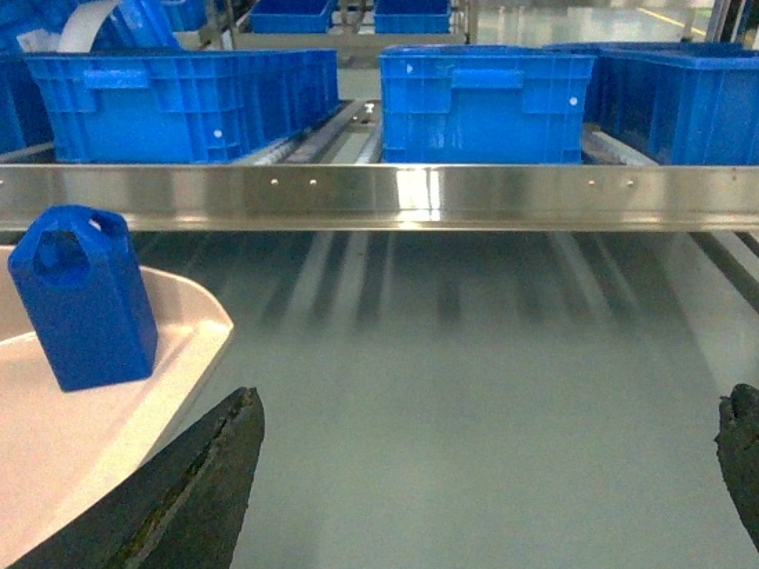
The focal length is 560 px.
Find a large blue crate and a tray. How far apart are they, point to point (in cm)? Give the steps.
Large blue crate: at (500, 105), depth ≈ 83.2 cm
Tray: at (48, 450), depth ≈ 25.4 cm
Offset in the image plane ≈ 45.7 cm
Depth offset = 83.2 - 25.4 = 57.8 cm
Straight-line distance = √(offset in the image plane² + depth offset²) = √(45.7² + 57.8²) = 73.7 cm
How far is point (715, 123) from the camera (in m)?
0.789
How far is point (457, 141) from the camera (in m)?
0.854
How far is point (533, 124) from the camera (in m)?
0.848
